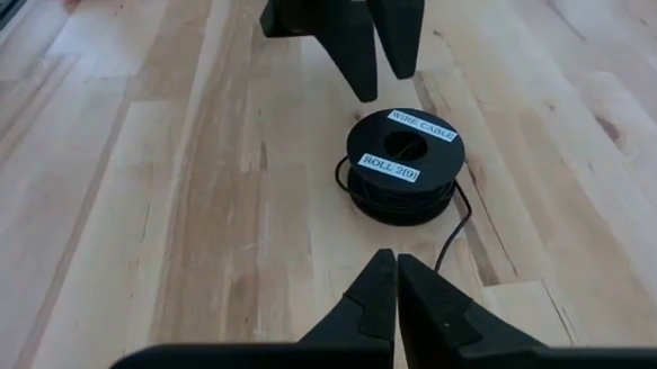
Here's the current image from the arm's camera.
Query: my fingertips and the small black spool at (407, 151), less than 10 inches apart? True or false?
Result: True
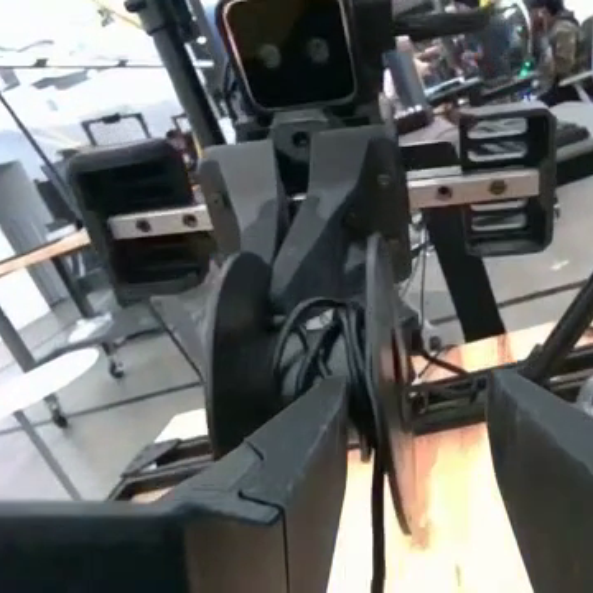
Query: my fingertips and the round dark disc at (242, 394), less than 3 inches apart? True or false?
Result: True
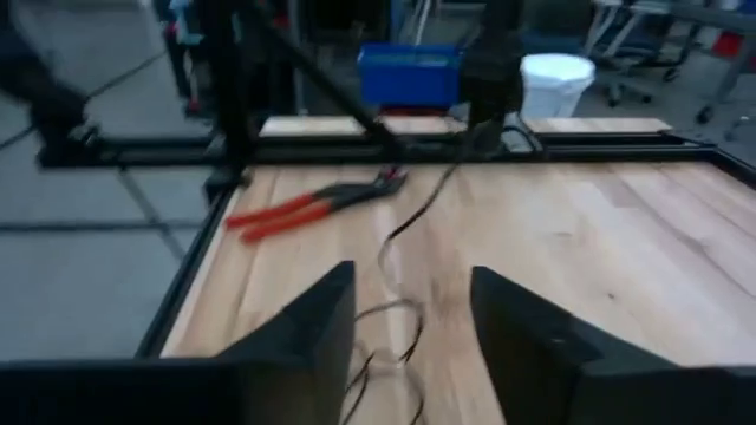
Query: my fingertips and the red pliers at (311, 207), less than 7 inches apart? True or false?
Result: False
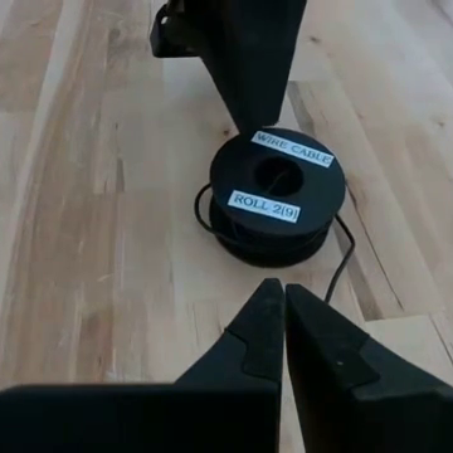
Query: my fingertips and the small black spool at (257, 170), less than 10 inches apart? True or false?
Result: True
